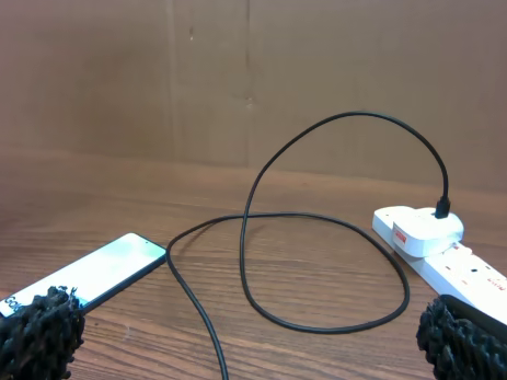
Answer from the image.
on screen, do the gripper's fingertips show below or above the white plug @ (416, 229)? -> below
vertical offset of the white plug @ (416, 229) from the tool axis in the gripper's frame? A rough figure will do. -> down: 13 cm
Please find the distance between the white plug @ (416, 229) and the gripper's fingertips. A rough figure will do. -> 32 cm
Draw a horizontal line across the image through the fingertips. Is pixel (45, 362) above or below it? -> below
